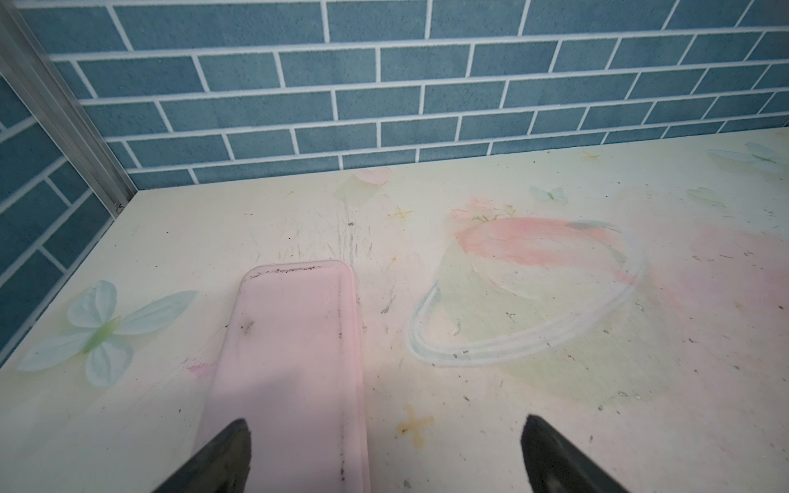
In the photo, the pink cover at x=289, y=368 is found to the left of the gripper.
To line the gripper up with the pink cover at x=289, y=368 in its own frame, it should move 6 centimetres to the left and 4 centimetres down.
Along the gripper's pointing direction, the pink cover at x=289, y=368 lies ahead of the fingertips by 7 centimetres.
